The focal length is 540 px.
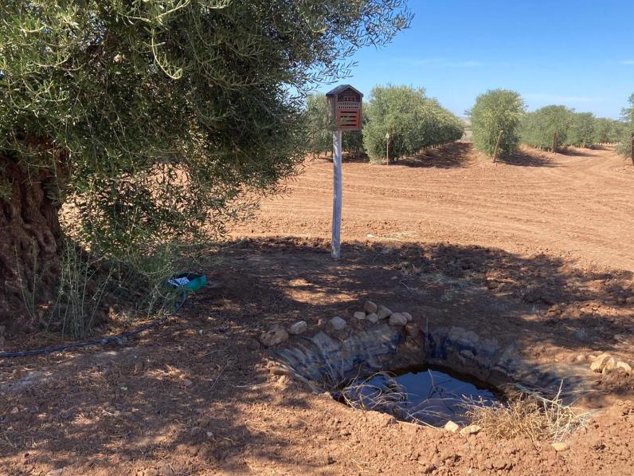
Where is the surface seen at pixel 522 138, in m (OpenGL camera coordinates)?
(13.71, 6.65, -36.20)

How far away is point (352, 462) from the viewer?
3779 mm

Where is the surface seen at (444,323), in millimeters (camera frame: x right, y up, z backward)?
(1548, -1040, -6545)

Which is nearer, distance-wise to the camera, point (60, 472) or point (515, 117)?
point (60, 472)

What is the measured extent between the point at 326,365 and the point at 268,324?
83 centimetres

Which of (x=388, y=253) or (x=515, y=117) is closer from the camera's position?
(x=388, y=253)

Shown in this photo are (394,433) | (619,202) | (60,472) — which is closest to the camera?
(60,472)

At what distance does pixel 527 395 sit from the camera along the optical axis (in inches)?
219

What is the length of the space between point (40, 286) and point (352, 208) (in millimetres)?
9550

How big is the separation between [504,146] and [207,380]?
26.7 metres

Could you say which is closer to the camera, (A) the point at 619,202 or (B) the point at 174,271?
(B) the point at 174,271

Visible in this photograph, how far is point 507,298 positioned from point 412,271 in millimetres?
1564

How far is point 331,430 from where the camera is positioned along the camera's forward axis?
4157 mm

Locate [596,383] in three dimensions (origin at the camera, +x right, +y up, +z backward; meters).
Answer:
(2.74, -1.42, -5.28)

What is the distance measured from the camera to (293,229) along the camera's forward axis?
11.4 meters

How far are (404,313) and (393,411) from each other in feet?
5.14

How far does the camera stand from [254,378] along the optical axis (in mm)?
4815

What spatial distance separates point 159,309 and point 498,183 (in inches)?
661

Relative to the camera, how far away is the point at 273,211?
13281mm

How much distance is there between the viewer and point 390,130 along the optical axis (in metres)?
24.9

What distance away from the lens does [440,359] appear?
251 inches

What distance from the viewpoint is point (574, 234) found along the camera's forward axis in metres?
11.6

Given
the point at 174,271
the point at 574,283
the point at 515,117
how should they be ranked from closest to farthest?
the point at 174,271
the point at 574,283
the point at 515,117
